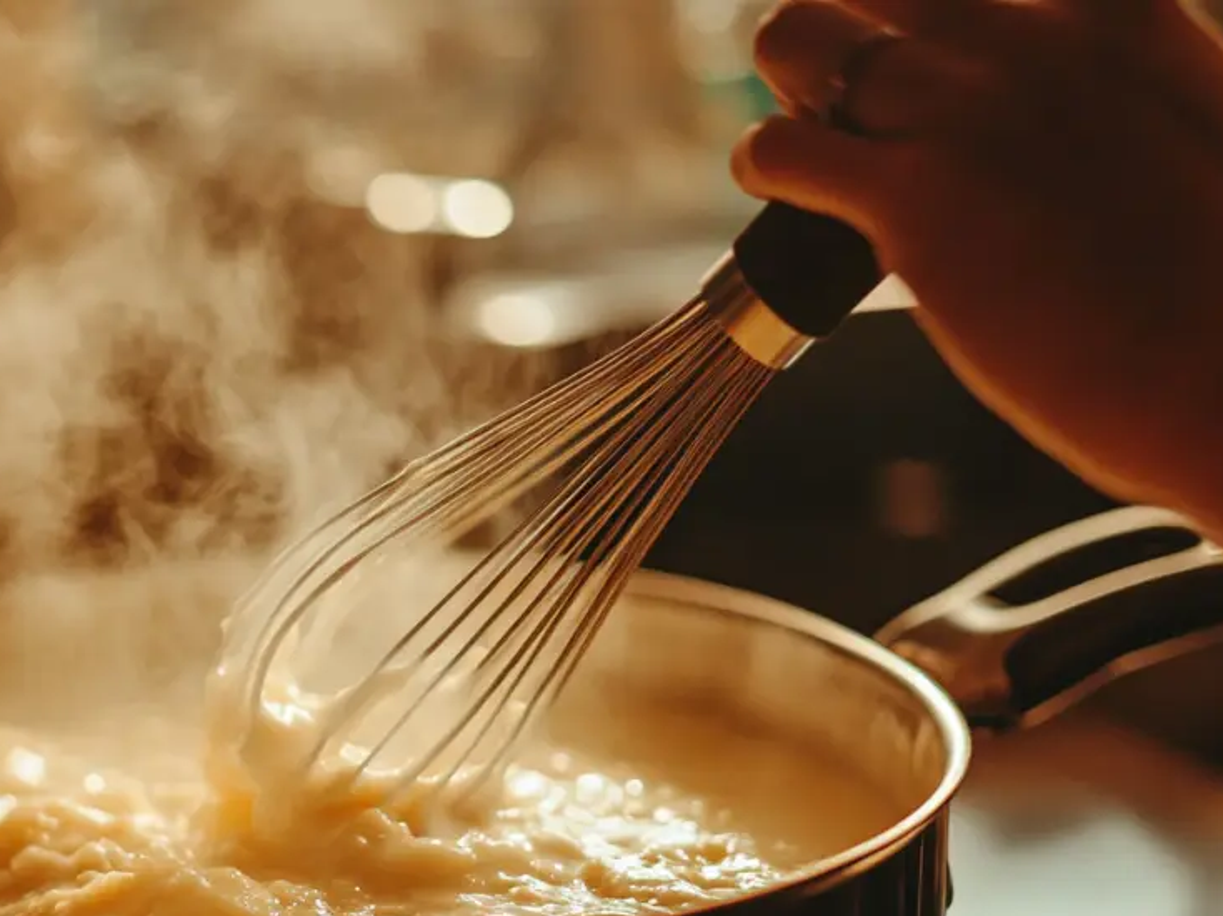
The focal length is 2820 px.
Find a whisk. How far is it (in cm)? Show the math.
Pixel: (562, 540)
Endpoints: (299, 756), (850, 229)
Apparent size = sqrt((850 - 299)**2 + (756 - 229)**2) = 762 px
True size ~ 17.4 cm
Distance = focal length * true size / apparent size = 2820 * 17.4 / 762 = 64.4 cm
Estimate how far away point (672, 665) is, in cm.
73.7
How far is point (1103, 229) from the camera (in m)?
0.566
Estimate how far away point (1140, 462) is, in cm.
57.9
